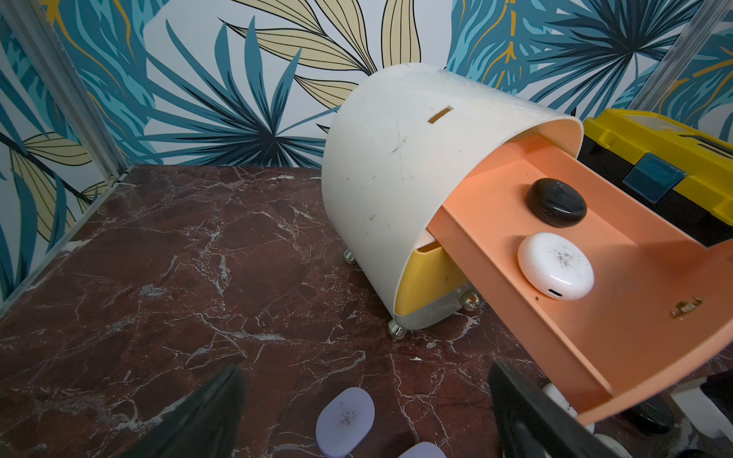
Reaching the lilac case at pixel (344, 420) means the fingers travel 2 cm to the left, 17 cm down and 7 cm forward.
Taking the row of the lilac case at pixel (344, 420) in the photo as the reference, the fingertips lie above it.
